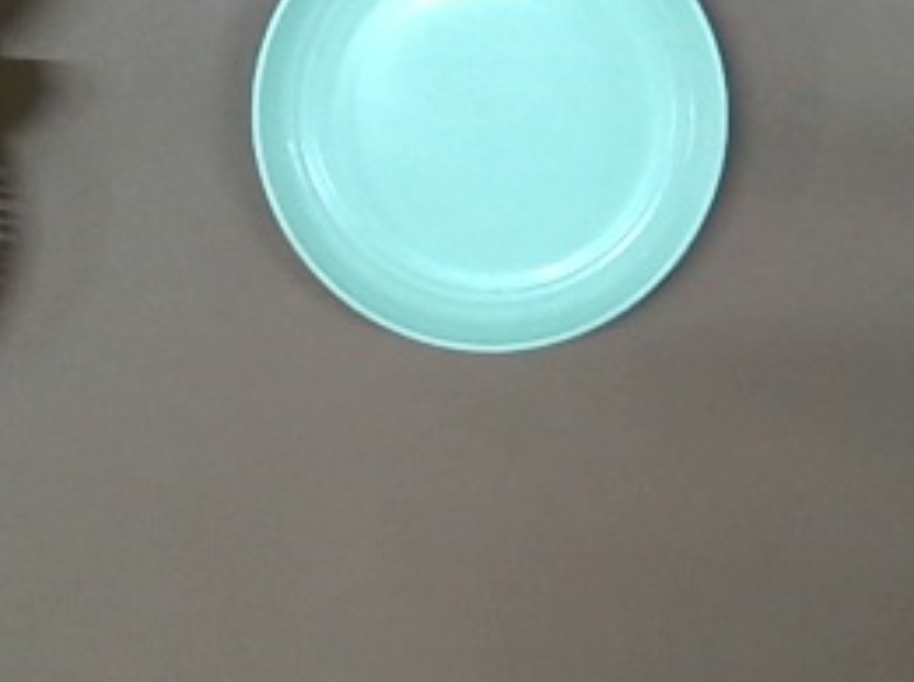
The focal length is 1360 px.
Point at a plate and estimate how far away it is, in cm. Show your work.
Pixel: (495, 110)
Opposite edges: (253, 115), (730, 115)
Size in the image = 730 − 253 = 477 px
Real size ≈ 19.9 cm
Depth = focal length × real size / size in the image = 1360 × 19.9 / 477 = 56.7 cm
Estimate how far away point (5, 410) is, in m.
0.632
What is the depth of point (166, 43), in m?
0.588
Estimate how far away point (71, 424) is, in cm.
63.3
